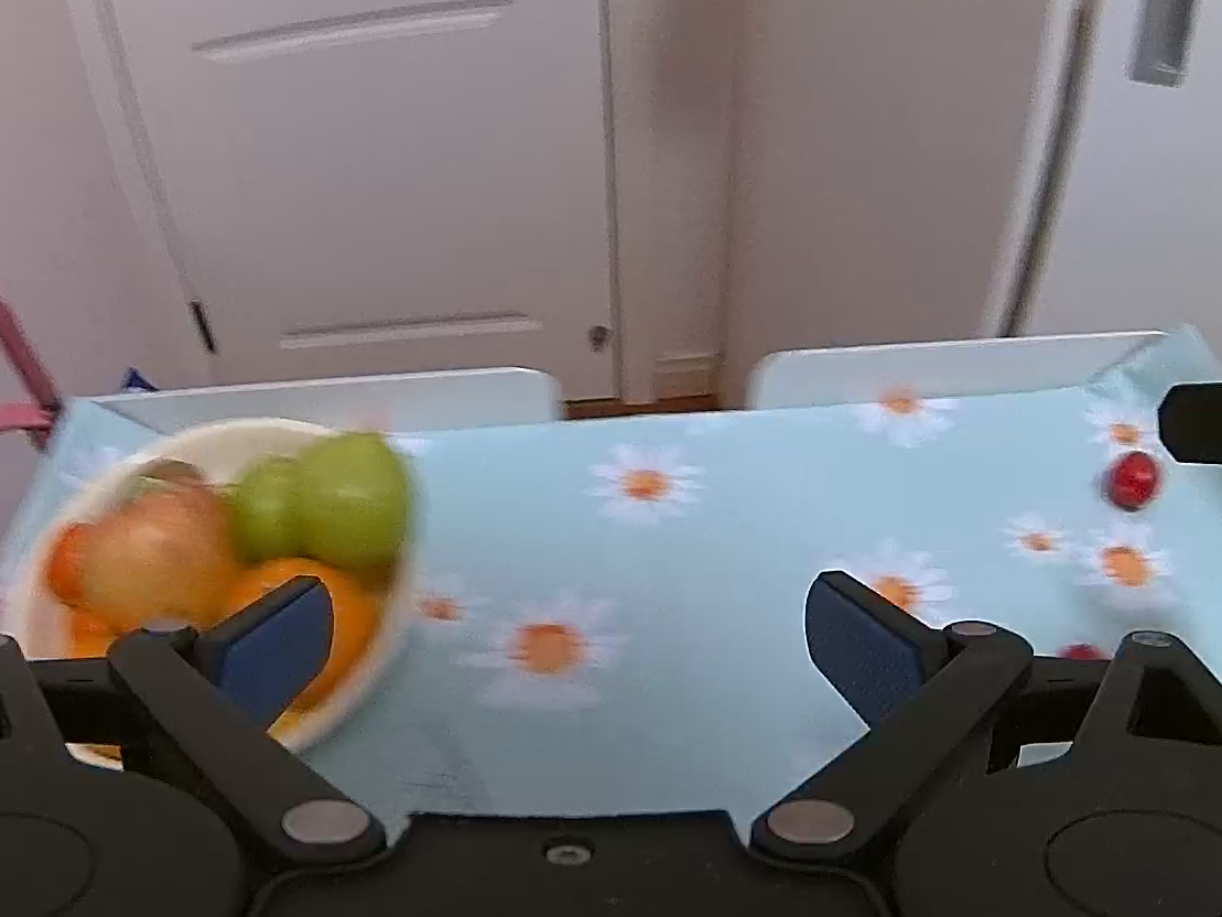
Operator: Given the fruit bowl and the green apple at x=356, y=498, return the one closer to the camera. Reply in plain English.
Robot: Looking at the fruit bowl and the green apple at x=356, y=498, the camera sits closer to the green apple.
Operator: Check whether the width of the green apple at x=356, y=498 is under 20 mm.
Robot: no
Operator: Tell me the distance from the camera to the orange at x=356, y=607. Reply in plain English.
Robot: The camera is separated from the orange at x=356, y=607 by 307 mm.
